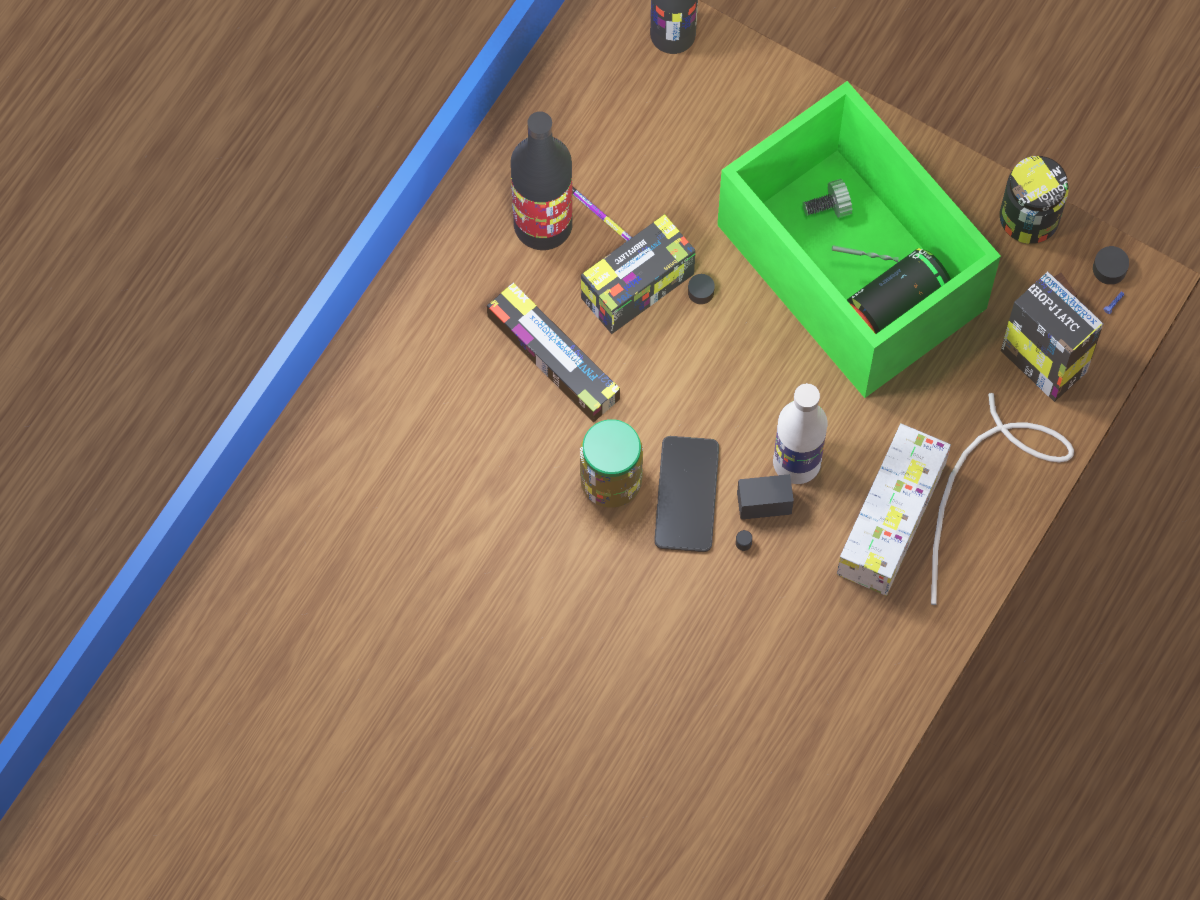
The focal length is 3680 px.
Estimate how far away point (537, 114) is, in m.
4.44
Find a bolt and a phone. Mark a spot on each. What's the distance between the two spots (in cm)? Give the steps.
Bolt: at (831, 201), depth ≈ 469.4 cm
Phone: at (686, 494), depth ≈ 458.3 cm
Gap in the image plane ≈ 41.7 cm
Depth gap = 469.4 - 458.3 = 11.1 cm
Straight-line distance = √(gap in the image plane² + depth gap²) = √(41.7² + 11.1²) = 43.2 cm
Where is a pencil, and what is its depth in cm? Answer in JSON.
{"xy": [600, 214], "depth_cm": 471.4}
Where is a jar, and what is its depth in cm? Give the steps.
Position in the image: (1034, 199)
Opposite edges: (1004, 192), (1063, 207)
Span in the image = √((1063 - 1004)² + (207 - 192)²) = 61 px
True span ≈ 7.6 cm
Depth = focal length · true span / span in the image = 3680 · 7.6 / 61 = 458.5 cm
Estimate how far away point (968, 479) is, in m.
4.60
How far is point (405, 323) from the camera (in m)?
4.67
